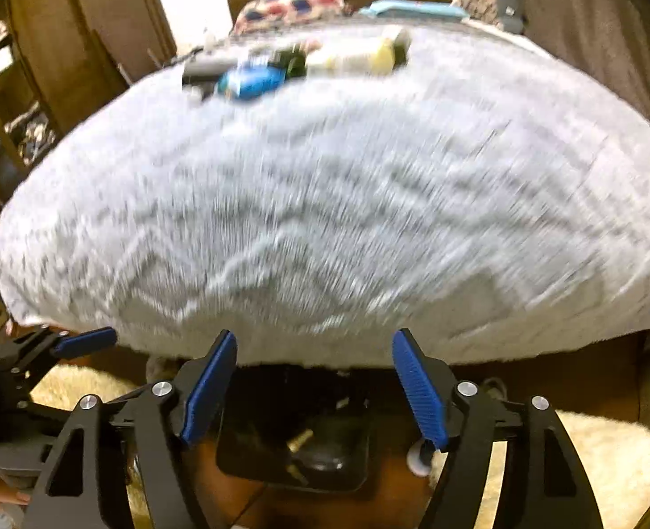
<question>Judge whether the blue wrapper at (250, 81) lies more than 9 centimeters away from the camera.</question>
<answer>Yes</answer>
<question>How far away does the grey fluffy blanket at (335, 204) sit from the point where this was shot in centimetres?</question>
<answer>The camera is 14.0 centimeters from the grey fluffy blanket at (335, 204).</answer>
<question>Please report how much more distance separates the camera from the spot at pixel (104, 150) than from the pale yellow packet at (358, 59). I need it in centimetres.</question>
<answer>5.5 centimeters behind.</answer>
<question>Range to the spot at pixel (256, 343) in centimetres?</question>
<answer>That's 20.5 centimeters.</answer>
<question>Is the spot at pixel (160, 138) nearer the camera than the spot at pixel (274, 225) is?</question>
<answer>No</answer>
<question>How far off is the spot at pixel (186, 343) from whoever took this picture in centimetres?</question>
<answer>The spot at pixel (186, 343) sits about 22.1 centimeters away.</answer>
